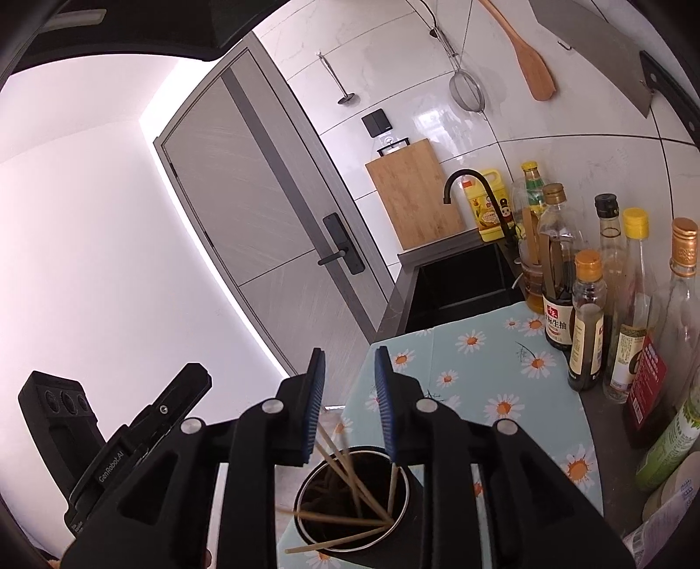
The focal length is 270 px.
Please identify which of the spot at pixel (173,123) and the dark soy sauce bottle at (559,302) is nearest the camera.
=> The dark soy sauce bottle at (559,302).
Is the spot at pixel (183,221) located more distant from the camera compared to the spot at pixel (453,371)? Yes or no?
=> Yes.
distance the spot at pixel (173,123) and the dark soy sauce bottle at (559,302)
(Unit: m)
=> ~1.782 m.
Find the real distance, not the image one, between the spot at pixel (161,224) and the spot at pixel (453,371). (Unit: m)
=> ~1.551 m.
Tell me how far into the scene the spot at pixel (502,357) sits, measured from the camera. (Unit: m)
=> ~0.402 m.
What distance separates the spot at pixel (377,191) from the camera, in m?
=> ~0.942 m.
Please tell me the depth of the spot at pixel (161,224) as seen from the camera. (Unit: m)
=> ~1.217 m.
